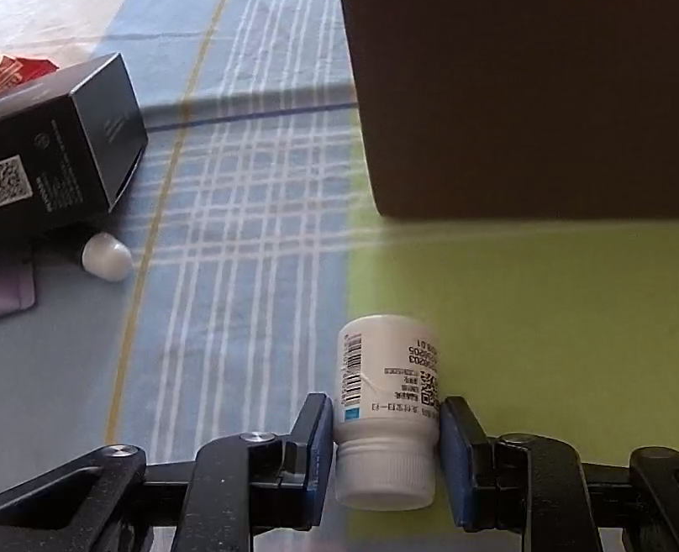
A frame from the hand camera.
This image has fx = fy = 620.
1. How far away from the viewer does point (581, 511) sit? A rough figure will do.
7 centimetres
2. Tell me how far into the scene the small white pill bottle seen at (387, 415) sits, measured from the camera. A rough figure will do.
13 centimetres
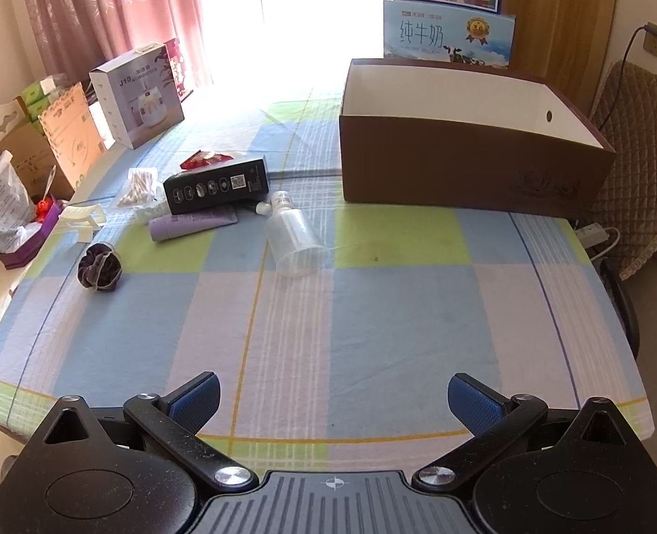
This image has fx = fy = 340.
3. How far away from the viewer does the brown box seen at (470, 174) sit? A rough figure will do.
38 centimetres
4. Tell me how far into the scene the scrunchie seen at (100, 265) sits, measured from the camera. A rough figure will do.
34 centimetres
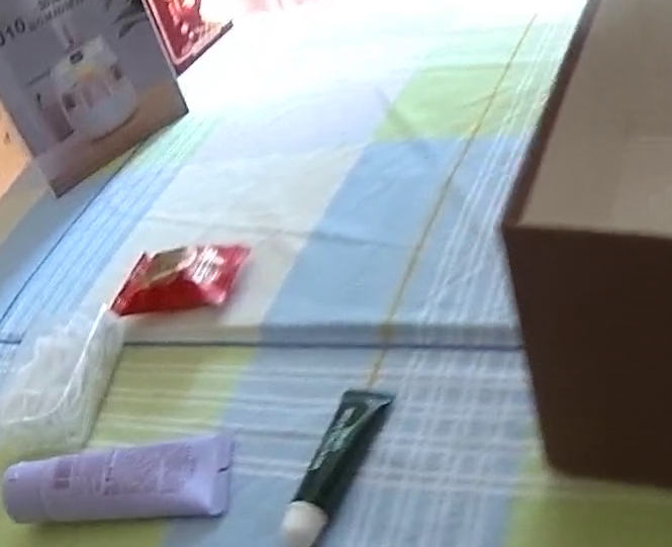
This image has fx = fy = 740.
5. How far away from the viewer does point (166, 89) sit? A rough figure will do.
62 centimetres
6. Tell me how far into the scene point (588, 457) sits, measured from the camera. A rough figure will do.
26 centimetres
